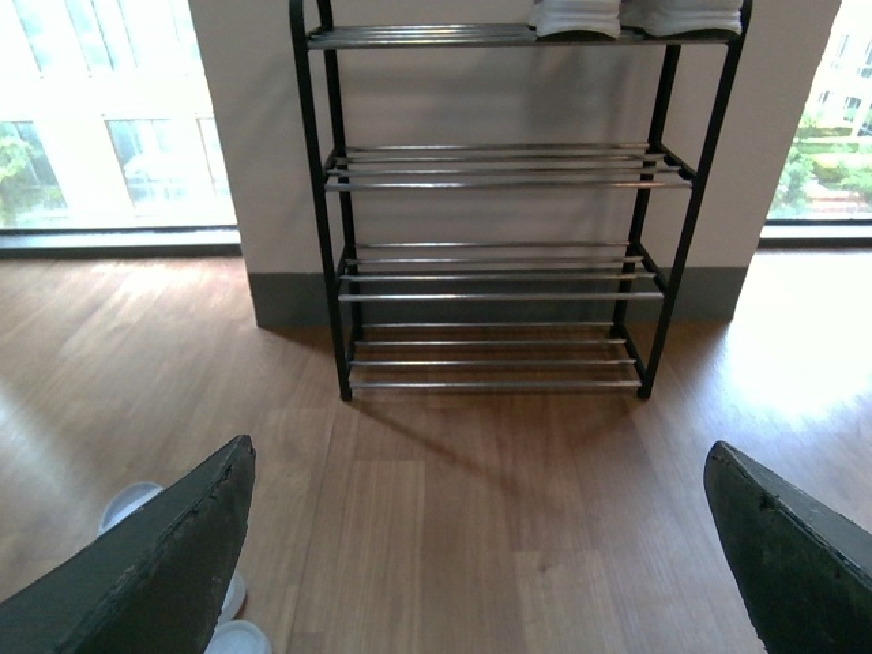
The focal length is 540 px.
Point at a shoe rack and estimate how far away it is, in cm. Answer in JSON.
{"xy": [440, 346], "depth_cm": 102.0}
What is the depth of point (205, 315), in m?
1.12
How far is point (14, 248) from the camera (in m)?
1.32
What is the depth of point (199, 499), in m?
0.08
